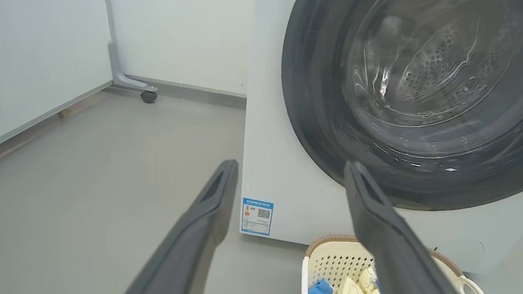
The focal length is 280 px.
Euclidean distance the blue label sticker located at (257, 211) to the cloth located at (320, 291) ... 19.6 cm.
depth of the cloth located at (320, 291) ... 53.0 cm.
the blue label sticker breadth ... 6.4 cm.
